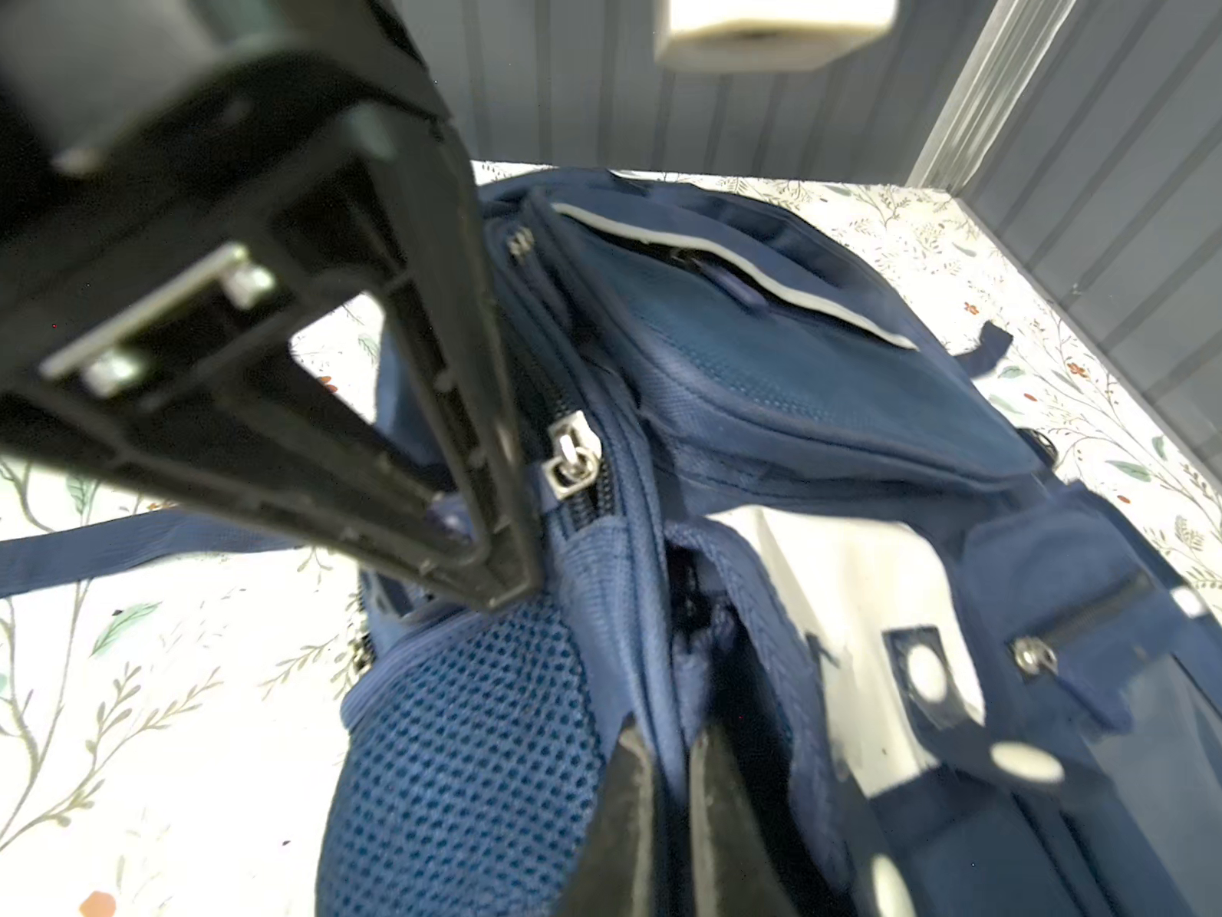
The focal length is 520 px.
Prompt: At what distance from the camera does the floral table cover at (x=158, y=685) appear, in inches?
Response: 7.7 in.

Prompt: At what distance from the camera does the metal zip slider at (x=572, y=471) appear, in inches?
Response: 4.1 in.

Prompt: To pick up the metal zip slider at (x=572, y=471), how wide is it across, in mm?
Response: 13 mm.

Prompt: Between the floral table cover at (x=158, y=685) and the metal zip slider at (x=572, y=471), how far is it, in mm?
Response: 215 mm.

